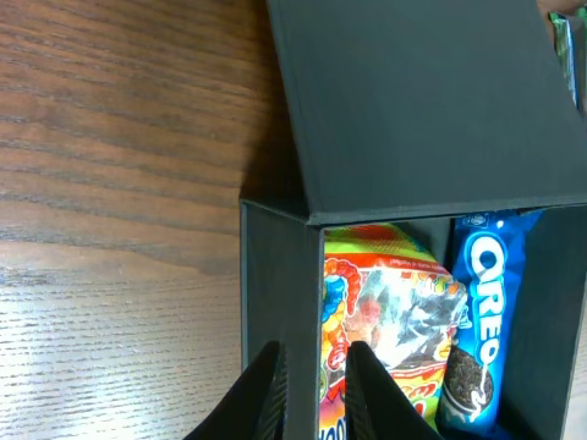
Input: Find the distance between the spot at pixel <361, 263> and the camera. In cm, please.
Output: approx. 21.4 centimeters
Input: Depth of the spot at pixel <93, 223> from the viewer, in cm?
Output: approx. 18.5 centimeters
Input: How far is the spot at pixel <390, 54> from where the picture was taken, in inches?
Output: approx. 7.2 inches
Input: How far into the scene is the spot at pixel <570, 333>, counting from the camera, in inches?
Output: approx. 9.5 inches
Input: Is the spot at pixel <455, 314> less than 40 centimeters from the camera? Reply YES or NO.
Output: YES
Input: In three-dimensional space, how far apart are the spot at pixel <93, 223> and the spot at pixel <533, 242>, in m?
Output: approx. 0.263 meters
